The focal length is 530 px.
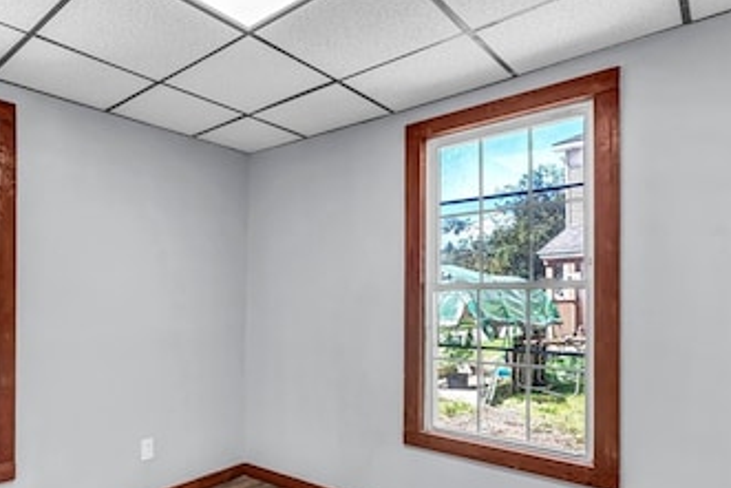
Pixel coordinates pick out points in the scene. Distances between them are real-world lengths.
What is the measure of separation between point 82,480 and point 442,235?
8.15 feet

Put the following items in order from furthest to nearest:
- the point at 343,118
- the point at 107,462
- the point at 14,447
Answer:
the point at 343,118
the point at 107,462
the point at 14,447

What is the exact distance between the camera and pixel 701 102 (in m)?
2.51

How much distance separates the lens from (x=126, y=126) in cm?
308

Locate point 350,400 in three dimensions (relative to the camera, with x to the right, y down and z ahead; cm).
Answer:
(-13, 101, 330)

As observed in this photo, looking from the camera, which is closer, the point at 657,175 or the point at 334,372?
the point at 657,175

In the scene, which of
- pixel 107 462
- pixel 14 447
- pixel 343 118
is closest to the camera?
pixel 14 447

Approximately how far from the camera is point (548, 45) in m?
2.62

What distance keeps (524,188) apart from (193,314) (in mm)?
2141

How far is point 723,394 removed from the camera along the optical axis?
233 centimetres

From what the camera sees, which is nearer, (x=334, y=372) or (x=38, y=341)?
(x=38, y=341)

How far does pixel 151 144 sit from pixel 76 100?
1.80ft

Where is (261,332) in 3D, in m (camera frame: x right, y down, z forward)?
(-0.80, 0.66, 3.75)

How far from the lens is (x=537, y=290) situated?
2862 millimetres

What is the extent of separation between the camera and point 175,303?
3.29 meters

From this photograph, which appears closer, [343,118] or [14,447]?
[14,447]

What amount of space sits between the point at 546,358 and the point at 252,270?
207cm

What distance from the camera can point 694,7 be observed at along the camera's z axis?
2424 mm

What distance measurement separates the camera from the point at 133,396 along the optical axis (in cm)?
294

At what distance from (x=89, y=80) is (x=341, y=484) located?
2.77 m

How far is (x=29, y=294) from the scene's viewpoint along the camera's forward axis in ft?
8.10

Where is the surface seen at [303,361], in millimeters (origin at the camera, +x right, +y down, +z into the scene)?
(-457, 812, 3527)

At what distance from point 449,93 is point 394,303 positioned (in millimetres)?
1186
